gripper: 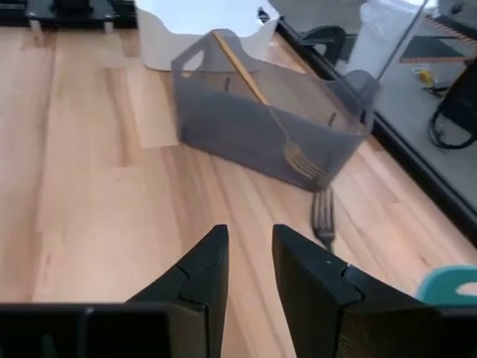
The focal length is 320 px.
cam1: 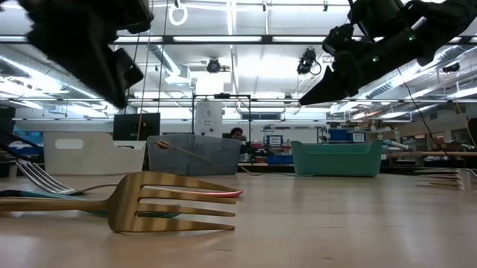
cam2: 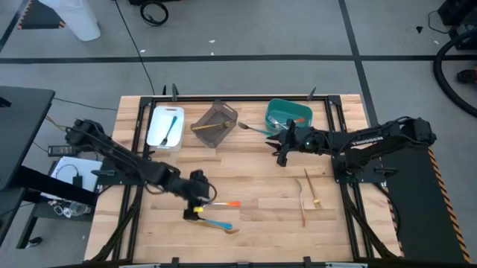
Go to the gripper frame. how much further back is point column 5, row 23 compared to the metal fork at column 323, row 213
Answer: Just about 159mm.
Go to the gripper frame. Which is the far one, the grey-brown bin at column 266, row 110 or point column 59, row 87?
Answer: The more distant is point column 59, row 87.
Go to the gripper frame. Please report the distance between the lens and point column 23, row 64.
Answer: Roughly 412mm.
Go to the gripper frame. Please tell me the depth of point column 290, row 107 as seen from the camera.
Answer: Close to 420mm.
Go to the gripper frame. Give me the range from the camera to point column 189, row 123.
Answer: The depth is 332mm.
